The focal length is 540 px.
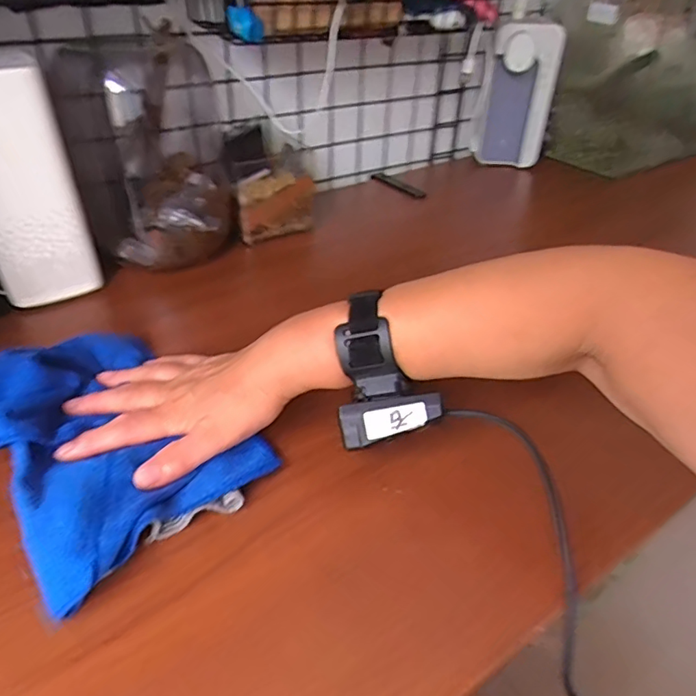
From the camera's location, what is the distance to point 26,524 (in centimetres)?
31.6

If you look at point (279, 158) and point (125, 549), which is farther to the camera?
point (279, 158)

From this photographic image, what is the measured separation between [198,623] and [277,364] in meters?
0.16

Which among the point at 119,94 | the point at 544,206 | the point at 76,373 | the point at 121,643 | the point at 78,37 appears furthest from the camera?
the point at 544,206

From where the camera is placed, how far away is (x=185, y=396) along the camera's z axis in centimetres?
38.1

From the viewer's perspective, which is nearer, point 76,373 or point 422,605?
point 422,605

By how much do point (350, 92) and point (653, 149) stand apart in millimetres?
456

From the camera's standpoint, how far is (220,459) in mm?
373

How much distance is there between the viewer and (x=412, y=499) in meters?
0.35

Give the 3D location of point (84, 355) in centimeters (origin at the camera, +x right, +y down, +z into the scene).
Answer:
(-21.3, 0.6, 43.5)

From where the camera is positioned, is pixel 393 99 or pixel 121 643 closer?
pixel 121 643

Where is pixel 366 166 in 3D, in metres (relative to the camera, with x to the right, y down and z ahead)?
(0.029, -0.277, 0.822)

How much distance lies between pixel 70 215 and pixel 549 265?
0.42 meters

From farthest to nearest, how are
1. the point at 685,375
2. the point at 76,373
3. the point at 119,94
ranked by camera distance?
1. the point at 119,94
2. the point at 76,373
3. the point at 685,375

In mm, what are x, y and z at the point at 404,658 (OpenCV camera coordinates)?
(29, 157, 273)

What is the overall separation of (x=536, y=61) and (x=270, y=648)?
759 mm

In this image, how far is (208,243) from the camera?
58.8 cm

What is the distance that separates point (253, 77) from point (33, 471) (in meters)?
0.53

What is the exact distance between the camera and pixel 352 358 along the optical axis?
0.34 metres

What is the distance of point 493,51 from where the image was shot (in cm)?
71.5

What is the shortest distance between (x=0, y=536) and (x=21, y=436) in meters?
0.06

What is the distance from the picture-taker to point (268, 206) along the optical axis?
61.5 centimetres

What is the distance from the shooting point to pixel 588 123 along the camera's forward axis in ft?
2.53
